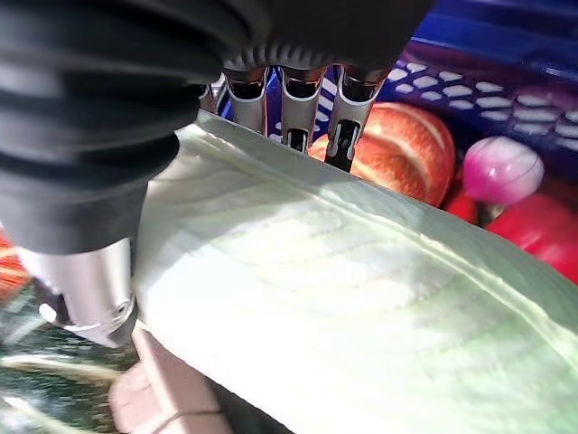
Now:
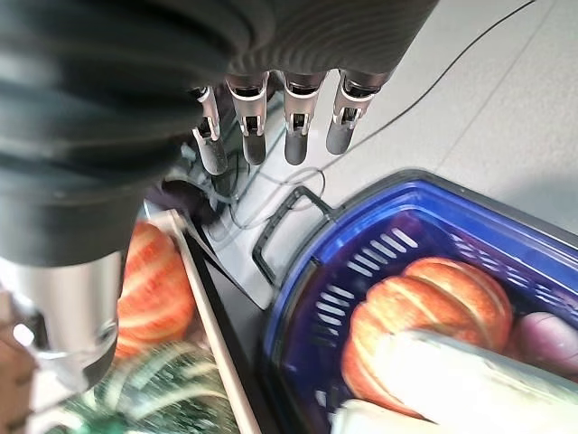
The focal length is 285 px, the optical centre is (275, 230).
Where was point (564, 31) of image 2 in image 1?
out of view
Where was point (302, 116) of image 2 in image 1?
moved
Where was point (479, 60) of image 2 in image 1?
out of view
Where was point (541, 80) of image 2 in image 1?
out of view
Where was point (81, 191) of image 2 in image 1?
on the gripper
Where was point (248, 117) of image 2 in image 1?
moved
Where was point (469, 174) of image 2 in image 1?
hidden
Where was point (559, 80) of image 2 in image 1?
out of view
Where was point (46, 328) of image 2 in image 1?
on the gripper
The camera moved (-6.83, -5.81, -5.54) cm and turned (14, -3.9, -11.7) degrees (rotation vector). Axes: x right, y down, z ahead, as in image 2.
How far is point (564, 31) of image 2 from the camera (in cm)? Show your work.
In image 1: out of view, so can't triangulate
Depth ≈ 65.7 cm
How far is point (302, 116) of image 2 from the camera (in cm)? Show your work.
In image 1: it moved, so can't triangulate
Depth ≈ 15.7 cm
